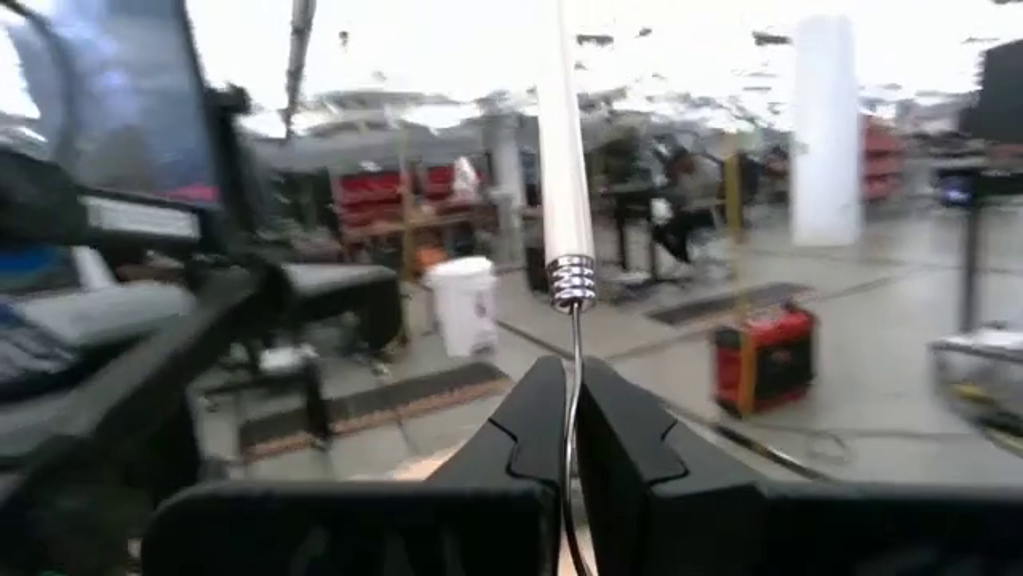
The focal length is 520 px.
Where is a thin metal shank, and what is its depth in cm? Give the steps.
Location: (569, 269)
Endpoints: (569, 256), (574, 308)
Size in pixels = √((574 - 569)² + (308 - 256)²) = 52 px
Real size ≈ 1.1 cm
Depth = focal length × real size / size in pixels = 520 × 1.1 / 52 = 11.0 cm
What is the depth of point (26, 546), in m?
0.27
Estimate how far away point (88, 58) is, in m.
0.77
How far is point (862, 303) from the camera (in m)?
3.41
